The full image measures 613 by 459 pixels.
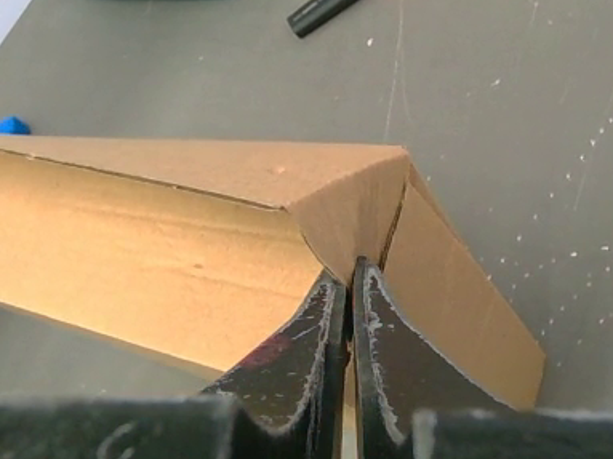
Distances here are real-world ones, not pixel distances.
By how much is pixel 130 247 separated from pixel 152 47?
43.7 centimetres

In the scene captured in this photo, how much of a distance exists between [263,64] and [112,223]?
319 mm

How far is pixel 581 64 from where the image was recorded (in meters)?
0.362

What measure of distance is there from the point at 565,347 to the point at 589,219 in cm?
7.0

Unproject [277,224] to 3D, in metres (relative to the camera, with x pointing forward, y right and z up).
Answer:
(0.189, -0.008, 0.002)

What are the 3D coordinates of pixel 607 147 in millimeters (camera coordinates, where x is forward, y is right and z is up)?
(332, 167, 45)

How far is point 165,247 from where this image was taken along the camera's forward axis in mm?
204

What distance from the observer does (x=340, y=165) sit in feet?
0.507

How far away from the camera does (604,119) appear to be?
339mm

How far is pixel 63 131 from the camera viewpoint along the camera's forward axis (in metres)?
0.609

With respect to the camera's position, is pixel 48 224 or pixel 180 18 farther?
pixel 180 18

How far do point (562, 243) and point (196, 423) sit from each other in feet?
1.053

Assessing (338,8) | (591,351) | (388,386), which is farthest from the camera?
(338,8)

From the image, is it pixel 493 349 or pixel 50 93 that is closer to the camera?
pixel 493 349

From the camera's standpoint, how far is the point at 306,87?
0.472 m

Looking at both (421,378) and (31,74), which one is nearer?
(421,378)

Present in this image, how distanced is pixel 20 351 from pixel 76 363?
0.213 ft

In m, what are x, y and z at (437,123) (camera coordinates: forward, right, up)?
(0.397, 0.085, 0.068)

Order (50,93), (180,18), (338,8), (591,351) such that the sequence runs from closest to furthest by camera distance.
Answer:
(591,351) → (338,8) → (180,18) → (50,93)

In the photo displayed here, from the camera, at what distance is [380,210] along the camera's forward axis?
0.515 ft

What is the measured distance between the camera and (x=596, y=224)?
1.040 ft

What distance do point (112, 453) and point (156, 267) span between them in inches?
6.76

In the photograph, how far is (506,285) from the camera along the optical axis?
329 mm
